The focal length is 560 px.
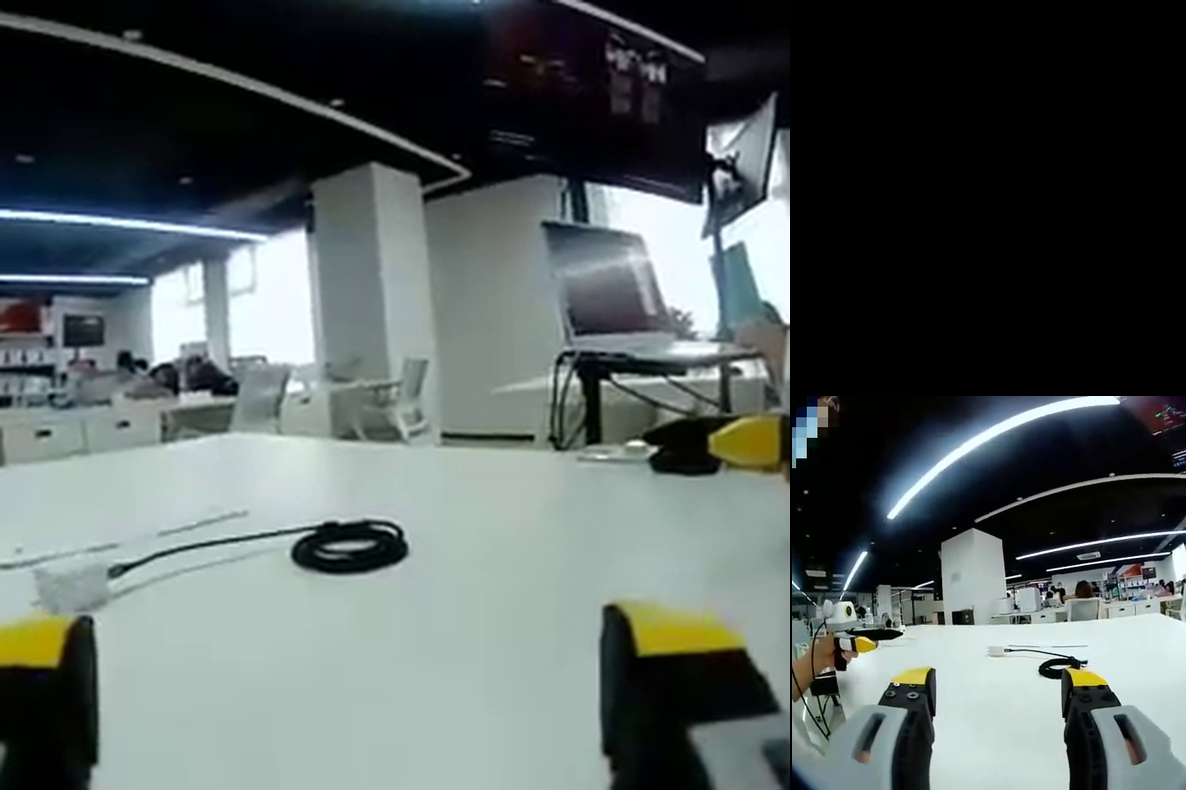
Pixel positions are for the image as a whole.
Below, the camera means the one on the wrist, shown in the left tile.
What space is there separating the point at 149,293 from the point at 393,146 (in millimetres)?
3448

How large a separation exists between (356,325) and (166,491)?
4.107m

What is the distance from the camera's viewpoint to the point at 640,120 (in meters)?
0.952

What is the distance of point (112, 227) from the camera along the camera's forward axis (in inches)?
202.32

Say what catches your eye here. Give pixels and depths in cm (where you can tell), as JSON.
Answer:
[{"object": "white desk", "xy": [351, 785], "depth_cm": 18.7}, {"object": "white charger adapter", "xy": [75, 579], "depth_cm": 35.4}, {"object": "black Type-C cable", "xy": [349, 547]}]

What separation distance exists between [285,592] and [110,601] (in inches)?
5.34

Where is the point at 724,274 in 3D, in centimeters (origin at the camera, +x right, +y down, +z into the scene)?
(104.4, -35.4, 150.8)

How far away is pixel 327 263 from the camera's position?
16.327ft

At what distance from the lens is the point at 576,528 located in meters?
0.497

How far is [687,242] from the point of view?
4138 millimetres

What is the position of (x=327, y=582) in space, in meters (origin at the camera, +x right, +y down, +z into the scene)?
(-0.050, 0.146, 0.418)

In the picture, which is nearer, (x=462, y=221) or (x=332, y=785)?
(x=332, y=785)

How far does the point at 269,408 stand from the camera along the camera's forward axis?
290.0cm

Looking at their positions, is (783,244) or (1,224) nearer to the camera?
(783,244)

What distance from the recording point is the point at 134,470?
2.966 ft

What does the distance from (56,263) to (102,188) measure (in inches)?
73.12

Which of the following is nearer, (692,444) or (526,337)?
(692,444)

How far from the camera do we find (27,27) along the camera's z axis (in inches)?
76.07
